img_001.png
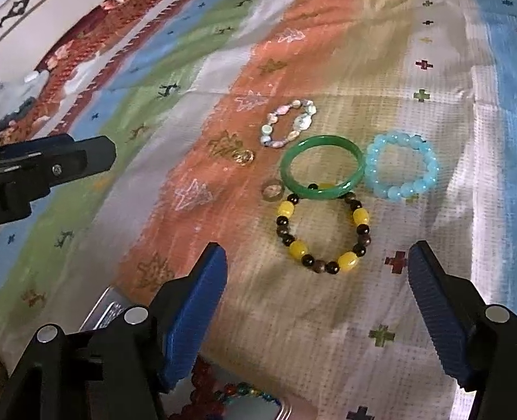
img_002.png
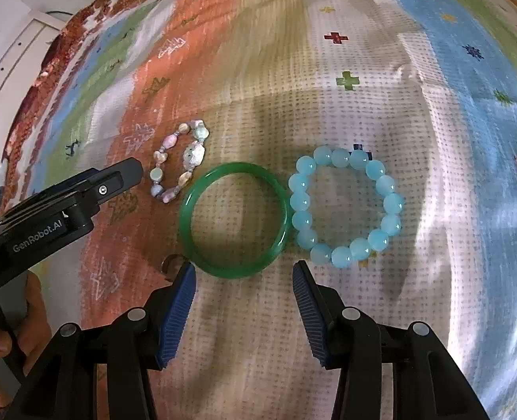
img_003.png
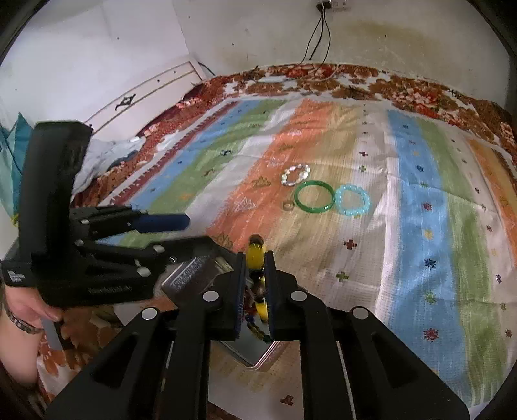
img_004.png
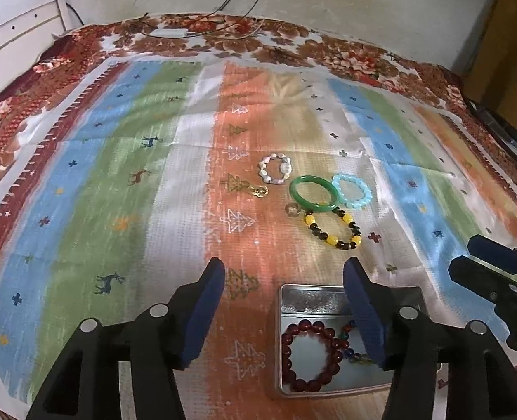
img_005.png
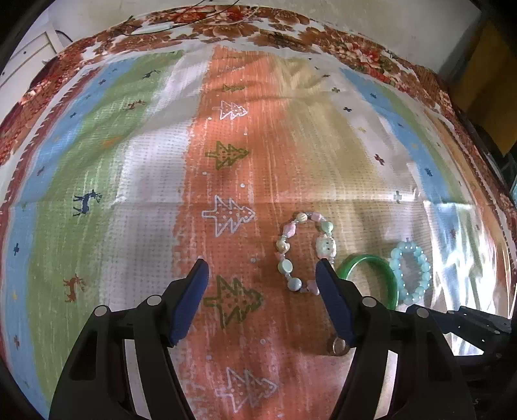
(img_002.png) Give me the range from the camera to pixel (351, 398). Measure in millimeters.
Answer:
About 42 millimeters
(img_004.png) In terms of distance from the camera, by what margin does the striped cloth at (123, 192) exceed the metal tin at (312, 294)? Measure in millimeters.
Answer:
About 103 millimeters
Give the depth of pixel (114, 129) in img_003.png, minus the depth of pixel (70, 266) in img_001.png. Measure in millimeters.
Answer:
439 millimeters
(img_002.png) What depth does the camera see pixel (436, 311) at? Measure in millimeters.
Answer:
About 97 millimeters
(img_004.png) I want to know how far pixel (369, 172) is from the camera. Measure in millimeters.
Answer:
About 418 millimeters
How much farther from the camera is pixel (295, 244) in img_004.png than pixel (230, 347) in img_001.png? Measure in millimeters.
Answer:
73 millimeters
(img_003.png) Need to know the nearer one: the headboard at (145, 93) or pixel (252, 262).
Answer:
Pixel (252, 262)
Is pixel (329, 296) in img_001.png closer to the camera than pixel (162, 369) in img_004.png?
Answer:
No
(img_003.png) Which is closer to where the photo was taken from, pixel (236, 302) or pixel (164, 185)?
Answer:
Pixel (236, 302)
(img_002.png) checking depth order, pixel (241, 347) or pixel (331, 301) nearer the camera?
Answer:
Pixel (331, 301)
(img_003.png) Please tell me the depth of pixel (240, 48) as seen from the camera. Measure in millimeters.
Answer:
About 909 millimeters
